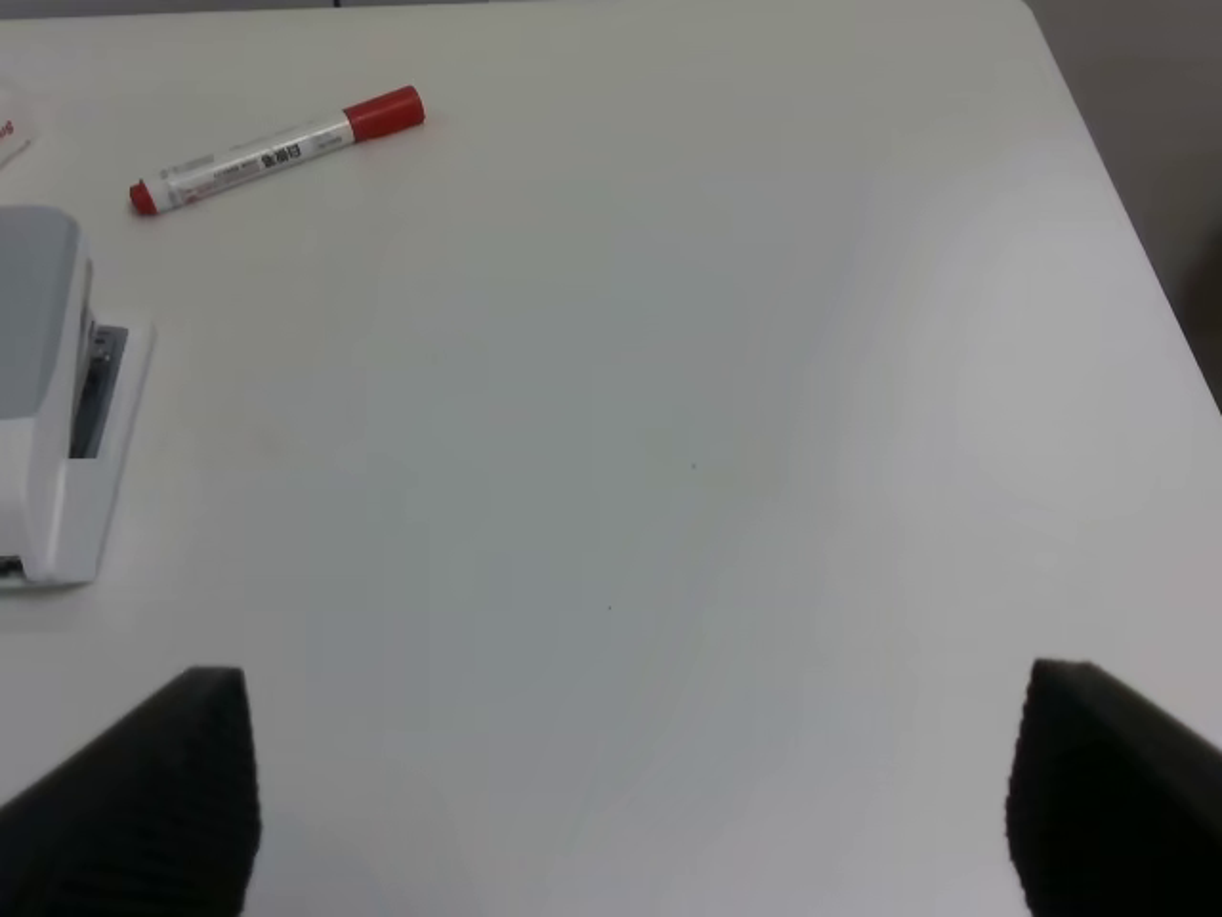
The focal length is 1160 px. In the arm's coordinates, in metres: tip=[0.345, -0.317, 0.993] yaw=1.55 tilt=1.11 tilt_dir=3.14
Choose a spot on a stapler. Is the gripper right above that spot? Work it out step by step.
Stapler: pixel (48, 392)
Going straight down, the gripper lands: below the picture
Gap right in the picture: about -0.197 m
Gap up in the picture: about 0.235 m
Picture right, in the arm's axes = (cos(yaw), sin(yaw)) = (cos(1.55), sin(1.55)) = (0.021, 1.000)
Picture up, in the arm's axes = (-sin(yaw), cos(yaw)) = (-1.000, 0.021)
Move = gap right * picture right + gap up * picture up = -0.197 * (0.021, 1.000) + 0.235 * (-1.000, 0.021) = (-0.239, -0.192) m
Target = tip + move = (0.345, -0.317) + (-0.239, -0.192) = (0.106, -0.509) m
Length of the move = sqrt((-0.239)^2 + (-0.192)^2) = 0.307 m
Lined up (within 0.02 m)? 0.307 >= 0.02, so no
